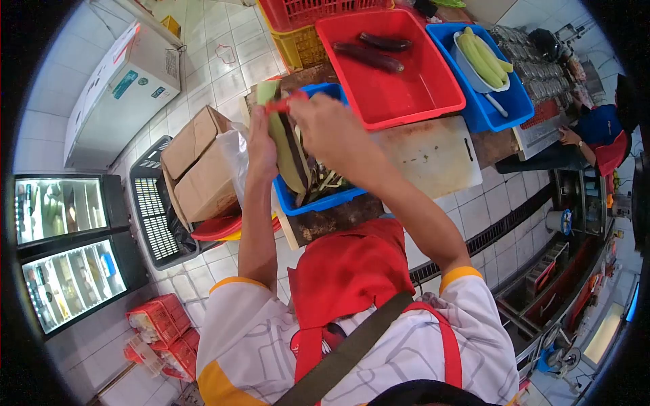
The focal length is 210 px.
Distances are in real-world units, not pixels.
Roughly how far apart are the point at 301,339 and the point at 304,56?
815 mm

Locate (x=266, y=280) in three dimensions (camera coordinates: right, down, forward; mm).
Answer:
(-126, 149, 375)

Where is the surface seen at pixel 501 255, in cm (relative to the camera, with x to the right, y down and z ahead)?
(160.5, 48.9, 144.2)

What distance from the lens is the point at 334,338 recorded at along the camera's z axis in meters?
0.19

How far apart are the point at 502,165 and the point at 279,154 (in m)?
1.93

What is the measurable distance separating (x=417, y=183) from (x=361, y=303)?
0.42m

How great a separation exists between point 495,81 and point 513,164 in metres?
1.46

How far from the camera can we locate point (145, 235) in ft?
2.82

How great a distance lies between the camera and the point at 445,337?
0.18m

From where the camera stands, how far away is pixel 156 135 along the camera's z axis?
154.5cm

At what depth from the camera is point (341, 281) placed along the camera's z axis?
0.29 meters

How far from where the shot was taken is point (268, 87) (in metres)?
0.27

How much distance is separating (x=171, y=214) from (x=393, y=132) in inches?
49.99

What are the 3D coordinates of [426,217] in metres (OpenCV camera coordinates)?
(0.127, 0.018, 0.261)

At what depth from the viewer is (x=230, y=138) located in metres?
0.47

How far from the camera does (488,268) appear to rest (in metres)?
1.46

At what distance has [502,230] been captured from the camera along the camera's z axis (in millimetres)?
1454
